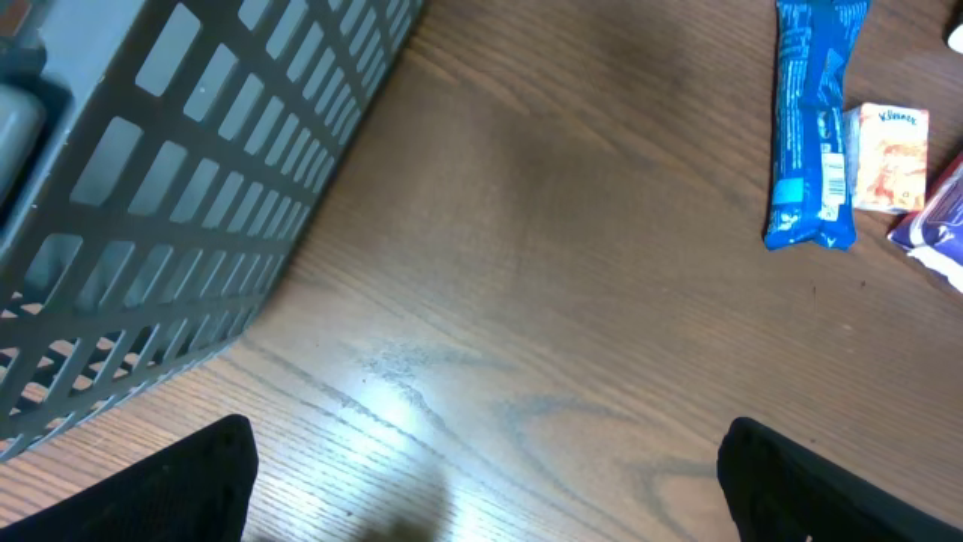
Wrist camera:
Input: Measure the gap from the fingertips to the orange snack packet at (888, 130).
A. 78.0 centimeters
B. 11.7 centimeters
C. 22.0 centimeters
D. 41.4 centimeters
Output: D. 41.4 centimeters
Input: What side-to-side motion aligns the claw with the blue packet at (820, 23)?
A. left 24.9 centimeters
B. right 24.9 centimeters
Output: B. right 24.9 centimeters
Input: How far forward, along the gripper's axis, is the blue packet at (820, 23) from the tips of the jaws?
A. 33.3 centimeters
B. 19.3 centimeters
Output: A. 33.3 centimeters
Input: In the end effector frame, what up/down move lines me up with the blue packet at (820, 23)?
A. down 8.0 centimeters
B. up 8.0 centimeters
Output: B. up 8.0 centimeters
